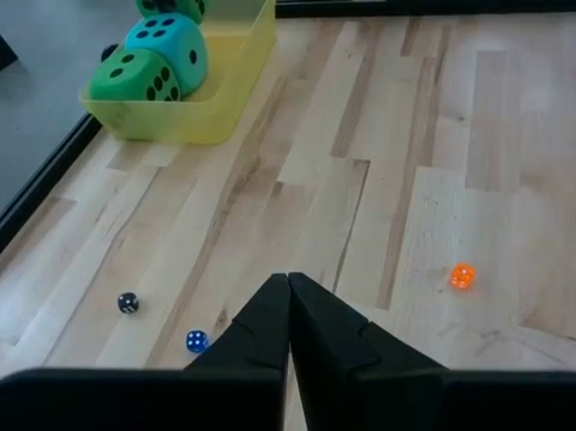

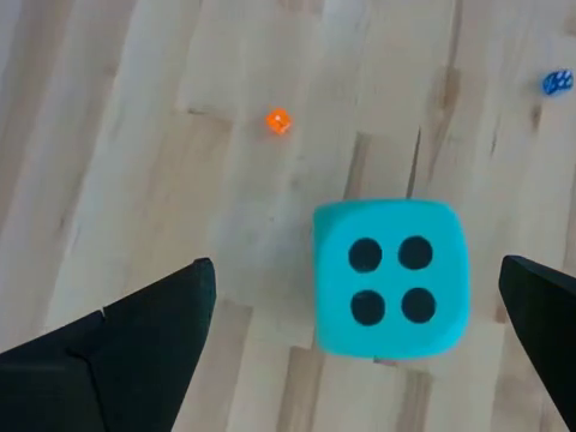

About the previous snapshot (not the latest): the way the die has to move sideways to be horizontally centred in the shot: right.
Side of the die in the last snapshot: right.
